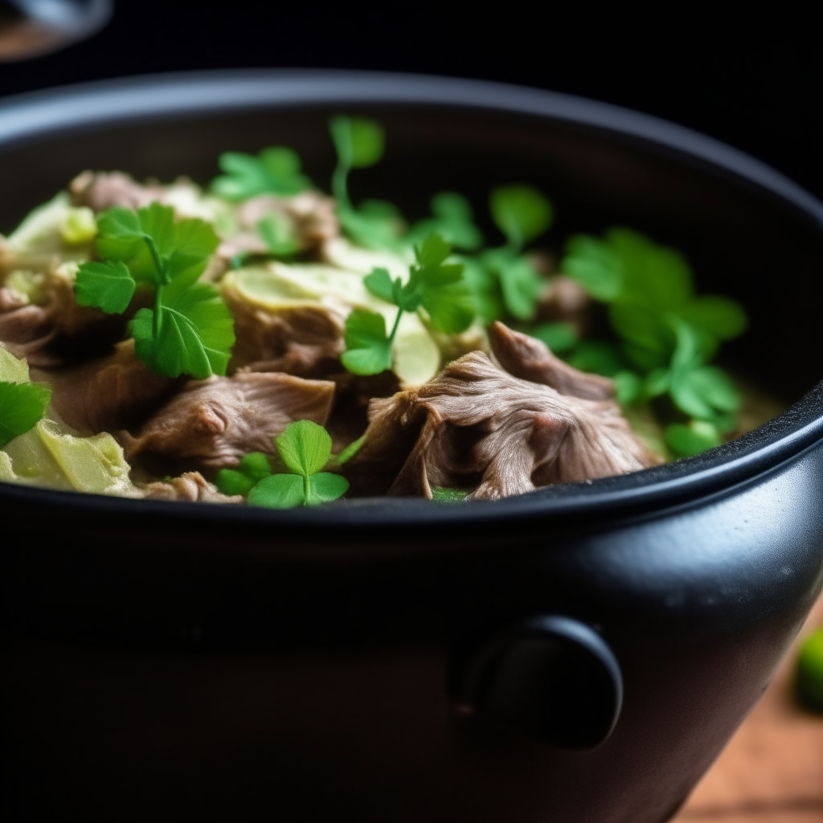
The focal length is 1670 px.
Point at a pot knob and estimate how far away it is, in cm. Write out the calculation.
Location: (544, 682)
Edge pixels: (453, 667), (621, 694)
Apparent size = sqrt((621 - 453)^2 + (694 - 667)^2) = 170 px
True size: about 3.1 cm
Depth = focal length * true size / apparent size = 1670 * 3.1 / 170 = 30.5 cm
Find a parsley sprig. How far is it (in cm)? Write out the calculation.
Location: (660, 332)
Edge pixels: (604, 238), (719, 440)
Apparent size = sqrt((719 - 604)^2 + (440 - 238)^2) = 232 px
True size: about 6.4 cm
Depth = focal length * true size / apparent size = 1670 * 6.4 / 232 = 46.1 cm
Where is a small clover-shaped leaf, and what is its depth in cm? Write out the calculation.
Location: (304, 447)
Edge pixels: (283, 430), (325, 464)
Apparent size = sqrt((325 - 283)^2 + (464 - 430)^2) = 54 px
True size: about 1.1 cm
Depth = focal length * true size / apparent size = 1670 * 1.1 / 54 = 34.0 cm
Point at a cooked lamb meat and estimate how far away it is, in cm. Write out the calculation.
Location: (489, 436)
Edge pixels: (364, 443), (660, 457)
Apparent size = sqrt((660 - 364)^2 + (457 - 443)^2) = 296 px
True size: about 6.4 cm
Depth = focal length * true size / apparent size = 1670 * 6.4 / 296 = 36.1 cm
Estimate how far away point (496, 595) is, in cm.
30.7
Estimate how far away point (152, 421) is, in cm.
36.6
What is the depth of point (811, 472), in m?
0.347
